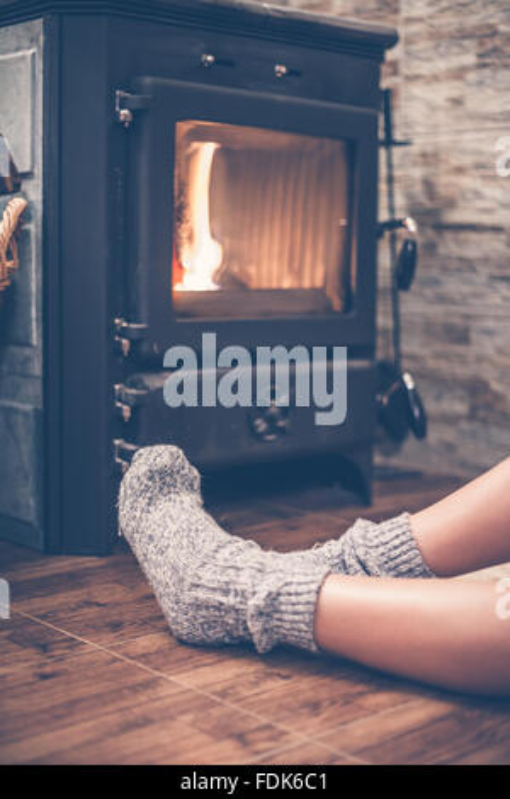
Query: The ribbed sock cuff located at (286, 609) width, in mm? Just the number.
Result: 84
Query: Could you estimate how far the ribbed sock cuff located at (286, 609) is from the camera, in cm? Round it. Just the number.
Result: 157
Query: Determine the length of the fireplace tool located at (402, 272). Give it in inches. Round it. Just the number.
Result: 21
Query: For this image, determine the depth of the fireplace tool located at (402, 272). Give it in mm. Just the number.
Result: 2336
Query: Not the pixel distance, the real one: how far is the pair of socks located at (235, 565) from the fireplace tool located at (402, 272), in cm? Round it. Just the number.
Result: 85
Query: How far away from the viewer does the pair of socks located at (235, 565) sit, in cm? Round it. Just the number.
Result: 160
